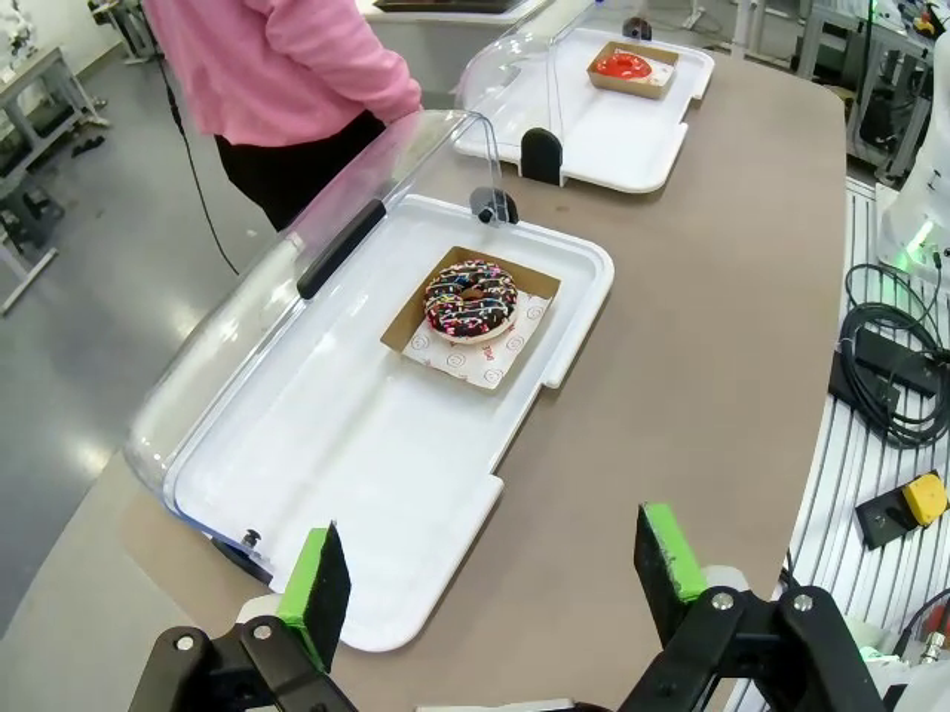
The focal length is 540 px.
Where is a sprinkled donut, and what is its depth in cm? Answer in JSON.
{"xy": [472, 295], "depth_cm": 52.2}
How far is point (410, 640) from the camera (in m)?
0.379
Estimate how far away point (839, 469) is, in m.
0.557
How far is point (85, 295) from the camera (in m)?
2.102
